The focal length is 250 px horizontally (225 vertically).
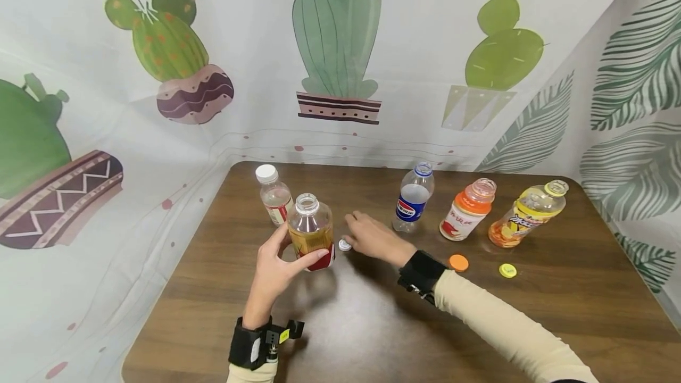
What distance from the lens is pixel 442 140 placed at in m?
0.636

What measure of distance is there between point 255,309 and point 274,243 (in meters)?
0.103

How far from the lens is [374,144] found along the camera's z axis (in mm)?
669

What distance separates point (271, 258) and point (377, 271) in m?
0.275

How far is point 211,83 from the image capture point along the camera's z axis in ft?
1.774

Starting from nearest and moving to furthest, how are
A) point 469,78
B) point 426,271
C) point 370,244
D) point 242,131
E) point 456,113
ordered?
point 426,271 < point 370,244 < point 469,78 < point 456,113 < point 242,131

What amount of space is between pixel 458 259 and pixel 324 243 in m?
0.333

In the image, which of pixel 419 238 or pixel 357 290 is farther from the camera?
pixel 419 238

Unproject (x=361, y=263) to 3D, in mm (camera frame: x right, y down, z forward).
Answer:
(36, 179, 571)

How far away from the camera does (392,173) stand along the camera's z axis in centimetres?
73.9

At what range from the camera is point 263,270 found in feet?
1.206

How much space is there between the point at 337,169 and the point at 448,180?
1.118 ft

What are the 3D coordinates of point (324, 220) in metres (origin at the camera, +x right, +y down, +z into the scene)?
(-0.030, 0.045, 0.359)

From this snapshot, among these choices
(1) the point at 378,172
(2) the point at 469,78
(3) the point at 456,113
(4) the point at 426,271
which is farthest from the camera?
(1) the point at 378,172

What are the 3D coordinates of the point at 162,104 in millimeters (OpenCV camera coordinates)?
(-364, -193, 507)

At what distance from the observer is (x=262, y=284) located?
0.363m

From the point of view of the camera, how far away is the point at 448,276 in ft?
1.254

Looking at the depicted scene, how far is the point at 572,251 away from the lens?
22.67 inches

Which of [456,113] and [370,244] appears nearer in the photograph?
[370,244]

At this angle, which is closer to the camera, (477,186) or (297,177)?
(477,186)

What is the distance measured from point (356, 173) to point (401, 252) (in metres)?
0.371

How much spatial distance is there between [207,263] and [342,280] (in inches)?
11.94

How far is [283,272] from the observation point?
1.204 ft
